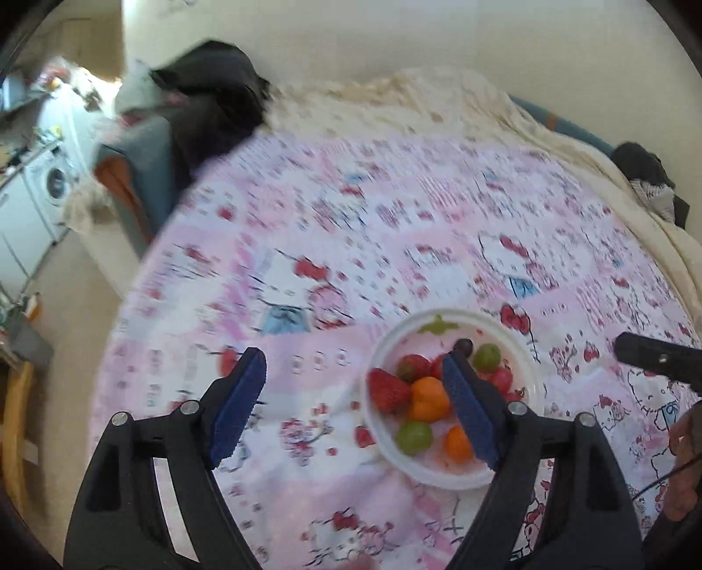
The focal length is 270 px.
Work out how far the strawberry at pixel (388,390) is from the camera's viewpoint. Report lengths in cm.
about 22.0 centimeters
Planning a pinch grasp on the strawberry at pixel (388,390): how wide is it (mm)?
about 31 millimeters
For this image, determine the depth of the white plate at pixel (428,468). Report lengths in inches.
about 7.4 inches
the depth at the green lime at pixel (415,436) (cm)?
about 19.6 centimeters
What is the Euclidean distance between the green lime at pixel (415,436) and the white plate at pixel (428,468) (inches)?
about 1.4 inches
